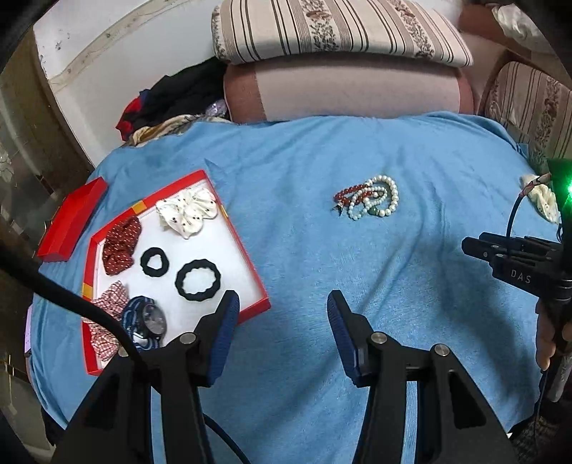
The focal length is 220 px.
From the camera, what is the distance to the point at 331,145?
15.60 inches

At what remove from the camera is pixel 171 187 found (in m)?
0.341

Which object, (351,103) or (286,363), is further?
(351,103)

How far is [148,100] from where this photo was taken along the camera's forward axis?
1.764ft

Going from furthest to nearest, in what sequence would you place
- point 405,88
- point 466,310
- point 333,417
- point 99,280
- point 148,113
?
1. point 148,113
2. point 405,88
3. point 99,280
4. point 466,310
5. point 333,417

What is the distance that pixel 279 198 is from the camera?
320 millimetres

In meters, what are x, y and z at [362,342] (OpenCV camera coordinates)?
(0.030, 0.040, 0.075)

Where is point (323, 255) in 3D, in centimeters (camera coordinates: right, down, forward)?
(4.6, 1.9, 25.5)

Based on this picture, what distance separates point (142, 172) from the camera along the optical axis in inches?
17.72

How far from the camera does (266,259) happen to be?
263 millimetres

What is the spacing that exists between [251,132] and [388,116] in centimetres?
38.6

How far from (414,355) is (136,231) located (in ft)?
1.250

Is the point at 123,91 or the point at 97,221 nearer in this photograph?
the point at 97,221

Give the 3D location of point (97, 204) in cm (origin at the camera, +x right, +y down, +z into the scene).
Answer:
(-48.2, -9.0, 41.0)

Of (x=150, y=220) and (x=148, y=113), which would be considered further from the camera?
(x=148, y=113)

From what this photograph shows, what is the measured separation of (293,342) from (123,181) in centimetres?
54.8

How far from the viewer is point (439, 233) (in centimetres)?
24.3

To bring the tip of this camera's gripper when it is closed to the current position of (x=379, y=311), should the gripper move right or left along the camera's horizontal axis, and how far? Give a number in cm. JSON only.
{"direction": "right", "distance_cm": 9.8}

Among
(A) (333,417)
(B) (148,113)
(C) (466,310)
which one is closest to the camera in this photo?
(A) (333,417)

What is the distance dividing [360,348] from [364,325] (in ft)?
0.049

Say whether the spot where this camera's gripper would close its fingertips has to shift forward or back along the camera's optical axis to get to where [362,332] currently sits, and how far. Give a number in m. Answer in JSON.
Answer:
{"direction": "back", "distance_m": 0.050}

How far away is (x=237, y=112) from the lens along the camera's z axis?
0.530m

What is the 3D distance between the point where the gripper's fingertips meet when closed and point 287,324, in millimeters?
97

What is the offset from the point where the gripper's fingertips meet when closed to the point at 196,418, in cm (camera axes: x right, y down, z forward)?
(-2.4, 1.4, -8.9)

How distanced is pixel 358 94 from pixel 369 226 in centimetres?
42.7

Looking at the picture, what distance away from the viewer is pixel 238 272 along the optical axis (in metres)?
0.251

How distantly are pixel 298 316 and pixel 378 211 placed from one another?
0.175 metres
